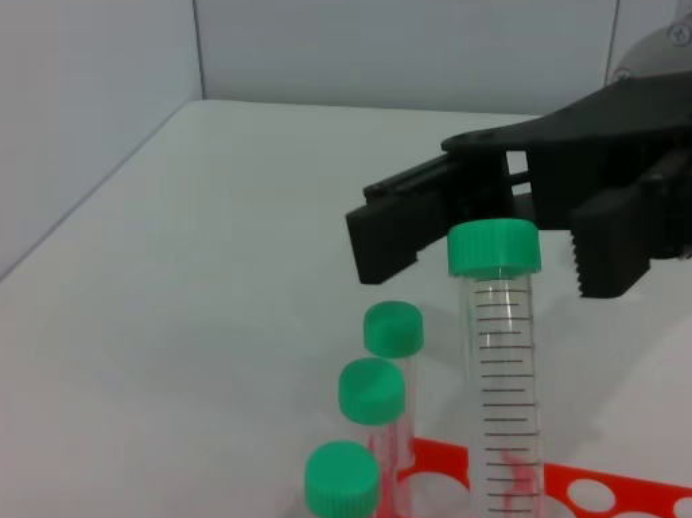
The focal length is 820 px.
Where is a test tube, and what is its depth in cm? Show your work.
Pixel: (342, 472)
Edges: (306, 502), (377, 502)
Apparent span = 377 - 306 = 71 px
Real span ~ 1.9 cm
Distance from the camera = focal length * real span / apparent span = 820 * 1.9 / 71 = 21.9 cm
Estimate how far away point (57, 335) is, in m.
0.48
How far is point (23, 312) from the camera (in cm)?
50.0
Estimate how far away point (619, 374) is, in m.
0.44
